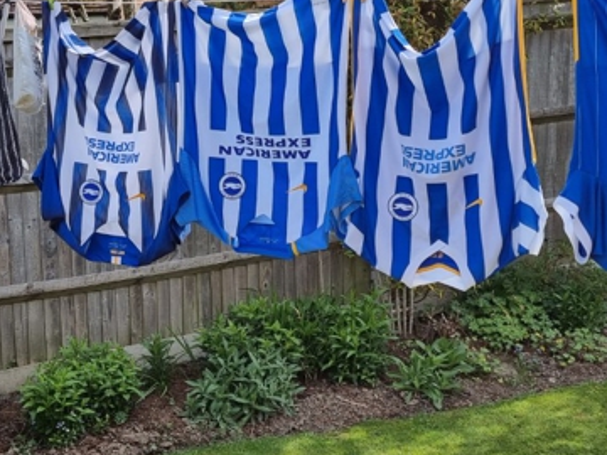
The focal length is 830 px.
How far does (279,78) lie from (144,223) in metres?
0.89

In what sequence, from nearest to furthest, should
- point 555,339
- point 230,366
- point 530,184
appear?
point 530,184 → point 230,366 → point 555,339

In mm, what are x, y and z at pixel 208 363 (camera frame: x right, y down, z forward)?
(-622, 875, 5390)

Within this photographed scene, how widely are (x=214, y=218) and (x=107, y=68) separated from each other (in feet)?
2.77

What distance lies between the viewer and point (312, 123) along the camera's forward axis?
3.51 metres

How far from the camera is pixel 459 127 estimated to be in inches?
135

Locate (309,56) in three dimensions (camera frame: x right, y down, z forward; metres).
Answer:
(0.02, -0.73, 3.51)

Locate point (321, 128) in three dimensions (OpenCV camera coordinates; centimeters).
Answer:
(7, -42, 351)

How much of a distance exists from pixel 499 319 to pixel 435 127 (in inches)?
121

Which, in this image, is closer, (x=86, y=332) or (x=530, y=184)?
(x=530, y=184)

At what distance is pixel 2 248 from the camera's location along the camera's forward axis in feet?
16.7

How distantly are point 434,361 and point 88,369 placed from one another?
7.31ft

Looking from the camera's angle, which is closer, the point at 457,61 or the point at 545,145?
the point at 457,61

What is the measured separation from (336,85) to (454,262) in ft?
2.89

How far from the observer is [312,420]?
5.13 meters

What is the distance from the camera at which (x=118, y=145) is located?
3667 mm

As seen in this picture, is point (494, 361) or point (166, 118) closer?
point (166, 118)

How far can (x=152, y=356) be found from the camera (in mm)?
5350

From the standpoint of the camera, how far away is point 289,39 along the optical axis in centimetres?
353

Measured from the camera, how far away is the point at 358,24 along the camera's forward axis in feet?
11.4

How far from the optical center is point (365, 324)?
566 cm

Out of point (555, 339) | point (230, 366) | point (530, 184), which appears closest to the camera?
point (530, 184)

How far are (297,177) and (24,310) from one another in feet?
8.40
